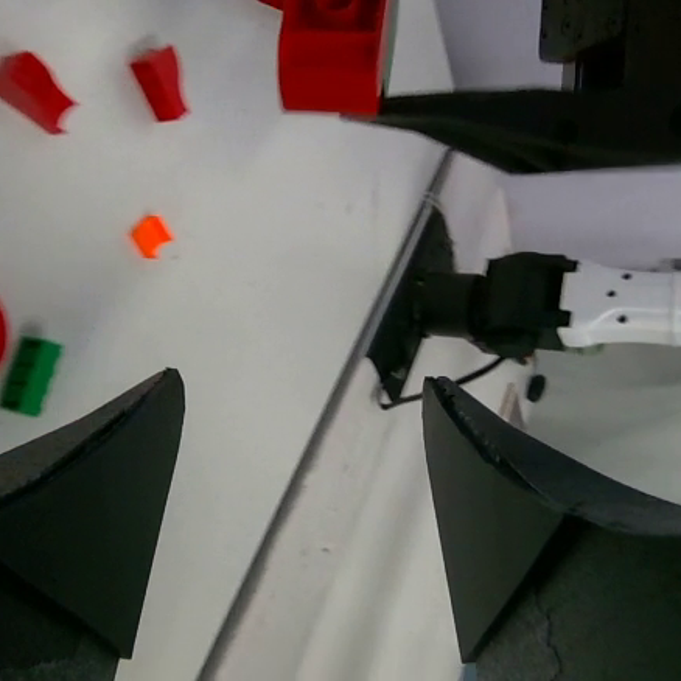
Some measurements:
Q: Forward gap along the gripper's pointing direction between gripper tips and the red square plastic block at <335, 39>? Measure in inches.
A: 4 in forward.
